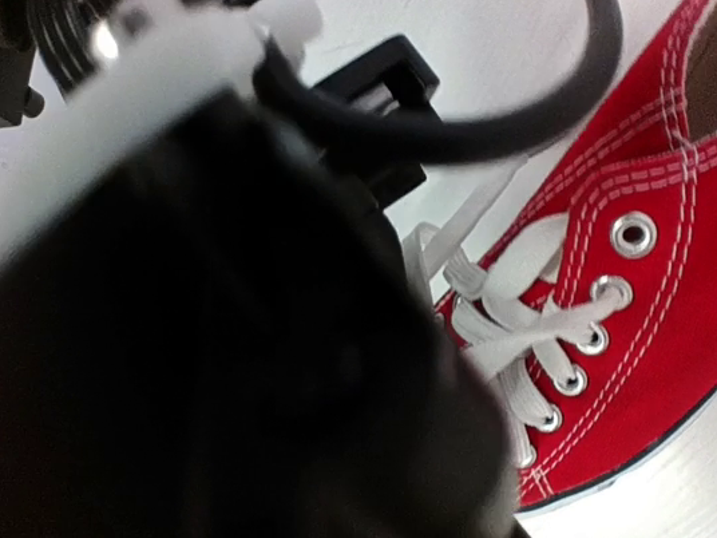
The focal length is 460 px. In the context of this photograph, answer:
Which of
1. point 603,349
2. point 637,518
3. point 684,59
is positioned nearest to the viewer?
point 684,59

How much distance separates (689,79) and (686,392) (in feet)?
0.244

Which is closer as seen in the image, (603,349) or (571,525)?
(603,349)

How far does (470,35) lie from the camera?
7.49 inches

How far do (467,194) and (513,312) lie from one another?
0.091 meters

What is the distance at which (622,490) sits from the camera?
13.2 cm

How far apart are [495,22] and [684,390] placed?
0.543ft

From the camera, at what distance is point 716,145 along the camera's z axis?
0.070 metres

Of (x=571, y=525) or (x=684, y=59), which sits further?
(x=571, y=525)

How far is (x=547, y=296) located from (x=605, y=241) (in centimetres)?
2.3

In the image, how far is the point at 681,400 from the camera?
95mm

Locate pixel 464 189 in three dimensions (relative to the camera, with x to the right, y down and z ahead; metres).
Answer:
(0.047, -0.035, 0.196)

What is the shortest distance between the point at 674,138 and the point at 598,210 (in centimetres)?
2.3

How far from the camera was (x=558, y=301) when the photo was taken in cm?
10.3

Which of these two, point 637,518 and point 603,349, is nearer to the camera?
point 603,349

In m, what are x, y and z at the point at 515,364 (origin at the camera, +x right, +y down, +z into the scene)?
(0.043, 0.027, 0.120)

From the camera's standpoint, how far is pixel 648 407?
0.100 meters

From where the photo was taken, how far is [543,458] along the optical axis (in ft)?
0.404

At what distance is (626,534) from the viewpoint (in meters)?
0.128

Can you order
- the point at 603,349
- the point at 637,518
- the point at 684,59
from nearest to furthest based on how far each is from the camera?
the point at 684,59
the point at 603,349
the point at 637,518

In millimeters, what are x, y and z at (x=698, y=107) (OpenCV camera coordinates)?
(69, -32, 72)

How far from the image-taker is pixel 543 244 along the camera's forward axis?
0.331 feet

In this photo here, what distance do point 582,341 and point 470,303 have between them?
0.034 metres
